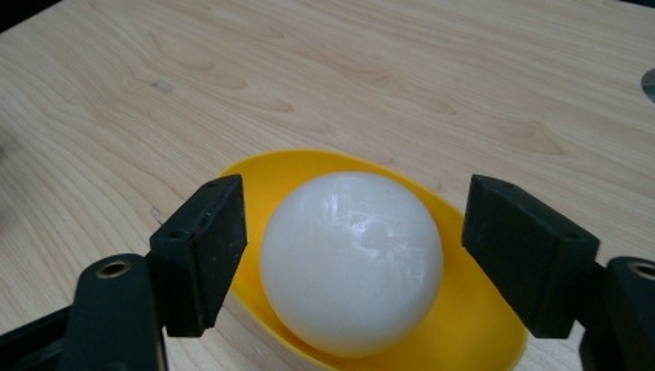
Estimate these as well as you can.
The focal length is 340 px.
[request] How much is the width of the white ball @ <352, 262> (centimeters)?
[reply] Looks like 6 cm.
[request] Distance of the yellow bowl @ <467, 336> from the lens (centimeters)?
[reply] Its depth is about 12 cm.
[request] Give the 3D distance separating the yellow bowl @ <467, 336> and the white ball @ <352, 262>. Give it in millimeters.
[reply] I'd say 49 mm.
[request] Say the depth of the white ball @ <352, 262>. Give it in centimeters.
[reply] Around 11 cm.
